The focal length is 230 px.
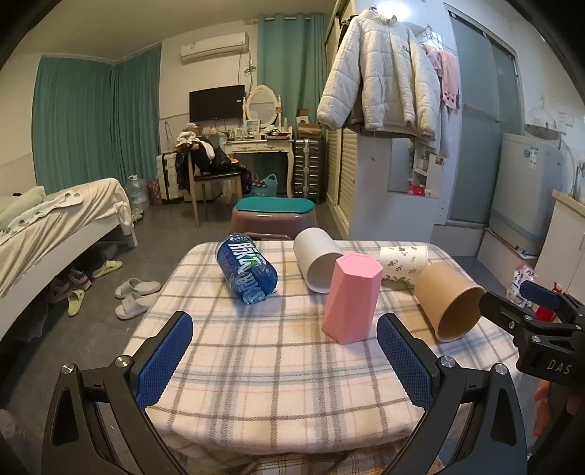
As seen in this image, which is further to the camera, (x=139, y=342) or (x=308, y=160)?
(x=308, y=160)

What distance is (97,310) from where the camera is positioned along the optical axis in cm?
90.6

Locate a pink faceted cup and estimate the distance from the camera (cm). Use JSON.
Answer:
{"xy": [351, 299], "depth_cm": 22.5}

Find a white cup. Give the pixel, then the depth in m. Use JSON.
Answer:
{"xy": [317, 263], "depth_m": 0.312}

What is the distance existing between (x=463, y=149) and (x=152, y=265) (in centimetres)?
228.6

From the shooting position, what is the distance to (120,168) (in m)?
2.783

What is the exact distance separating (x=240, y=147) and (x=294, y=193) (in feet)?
2.590

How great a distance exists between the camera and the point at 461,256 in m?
1.411

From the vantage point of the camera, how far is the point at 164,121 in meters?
2.454

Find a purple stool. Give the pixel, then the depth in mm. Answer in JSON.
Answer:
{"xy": [273, 215], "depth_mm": 794}

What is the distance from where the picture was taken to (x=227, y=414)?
16.7 centimetres

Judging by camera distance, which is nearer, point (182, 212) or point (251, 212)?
point (251, 212)

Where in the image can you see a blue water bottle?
(245, 272)

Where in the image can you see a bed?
(55, 226)

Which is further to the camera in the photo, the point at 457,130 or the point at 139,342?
the point at 457,130

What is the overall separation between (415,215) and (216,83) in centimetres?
269.8

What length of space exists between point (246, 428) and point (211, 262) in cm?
30.9

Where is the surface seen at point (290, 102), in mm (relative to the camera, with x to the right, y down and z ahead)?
(68, -1766, 2264)

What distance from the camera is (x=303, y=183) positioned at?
2.353 metres

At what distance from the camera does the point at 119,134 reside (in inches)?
98.98

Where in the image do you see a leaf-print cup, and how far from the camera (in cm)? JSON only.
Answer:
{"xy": [402, 263], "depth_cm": 31.9}

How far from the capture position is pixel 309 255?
325 millimetres

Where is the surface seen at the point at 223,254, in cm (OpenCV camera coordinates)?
(-9.3, 0.6, 33.5)
